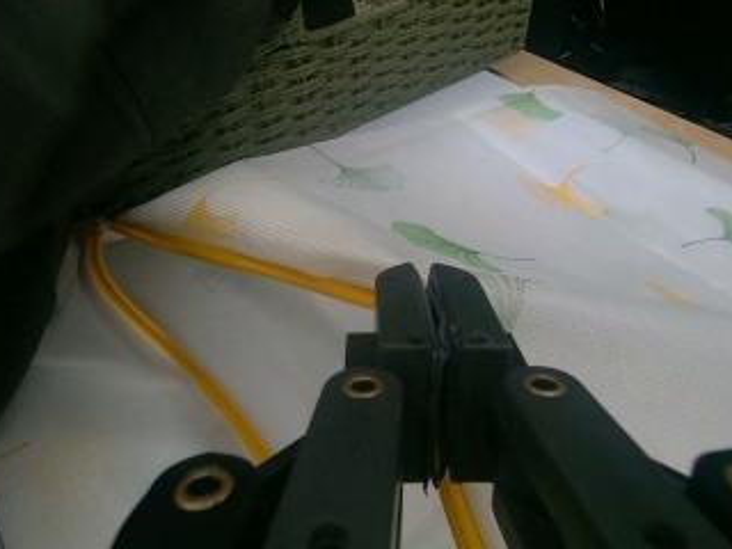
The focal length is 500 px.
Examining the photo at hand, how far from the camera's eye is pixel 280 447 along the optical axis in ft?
0.65

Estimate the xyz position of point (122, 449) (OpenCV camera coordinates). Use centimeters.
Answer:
(-9.6, 6.9, 19.8)

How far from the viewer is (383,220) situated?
0.945 ft

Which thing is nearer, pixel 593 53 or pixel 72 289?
pixel 72 289

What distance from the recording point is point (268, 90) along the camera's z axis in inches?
11.10

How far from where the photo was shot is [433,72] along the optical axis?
372mm

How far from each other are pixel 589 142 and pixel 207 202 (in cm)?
26.3

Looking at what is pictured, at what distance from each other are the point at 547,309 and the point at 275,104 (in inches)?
7.51

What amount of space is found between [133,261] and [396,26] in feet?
0.71

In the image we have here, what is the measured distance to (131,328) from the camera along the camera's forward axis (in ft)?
0.77

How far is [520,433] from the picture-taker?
0.06 m

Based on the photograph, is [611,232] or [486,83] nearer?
[611,232]

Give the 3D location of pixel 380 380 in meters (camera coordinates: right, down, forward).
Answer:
(0.002, 0.015, 0.071)

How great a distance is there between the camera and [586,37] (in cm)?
147.0

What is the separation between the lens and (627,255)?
27.5cm

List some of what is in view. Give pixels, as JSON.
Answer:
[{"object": "yellow hem", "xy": [239, 266]}]

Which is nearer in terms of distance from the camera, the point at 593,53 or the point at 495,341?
the point at 495,341

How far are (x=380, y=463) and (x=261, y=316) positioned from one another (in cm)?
18.8
